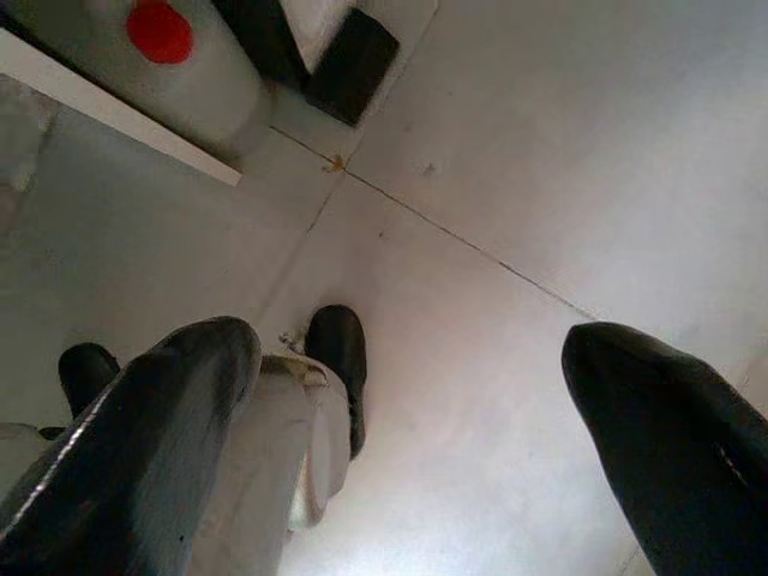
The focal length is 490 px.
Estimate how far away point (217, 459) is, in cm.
8.6
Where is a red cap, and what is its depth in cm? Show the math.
Pixel: (161, 30)
Edge pixels: (127, 32), (192, 32)
Size in pixels = 192 - 127 = 65 px
Real size ~ 4.8 cm
Distance from the camera = focal length * real size / size in pixels = 490 * 4.8 / 65 = 36.2 cm
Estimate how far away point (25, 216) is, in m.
0.627
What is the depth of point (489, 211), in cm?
60.8
